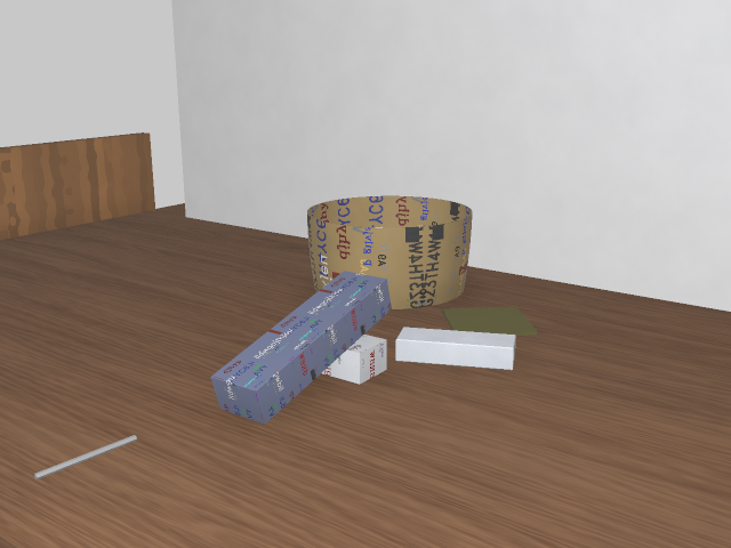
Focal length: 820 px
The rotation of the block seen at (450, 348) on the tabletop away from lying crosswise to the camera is 13°.
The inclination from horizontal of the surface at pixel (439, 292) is 83°.
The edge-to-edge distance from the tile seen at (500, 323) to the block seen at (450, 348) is 3.8 cm.
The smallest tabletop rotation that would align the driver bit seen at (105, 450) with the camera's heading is 43°.
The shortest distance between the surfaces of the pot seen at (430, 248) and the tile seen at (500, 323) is 2.3 cm.
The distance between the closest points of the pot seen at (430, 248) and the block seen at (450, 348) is 11.5 cm.
